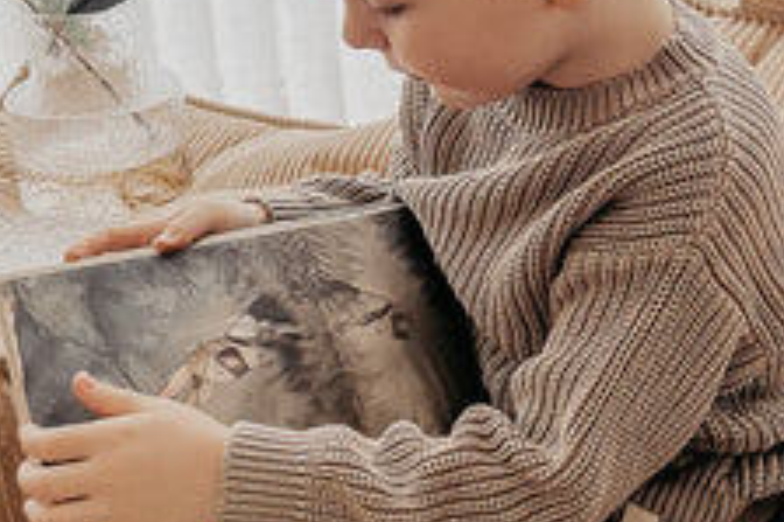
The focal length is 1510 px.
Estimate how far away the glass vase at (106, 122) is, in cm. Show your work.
Edge pixels: (89, 16), (89, 231)
Actual span: about 20.6 cm
Apparent span = 231 - 16 = 215 px
Distance = focal length * actual span / apparent span = 1510 * 20.6 / 215 = 144.7 cm
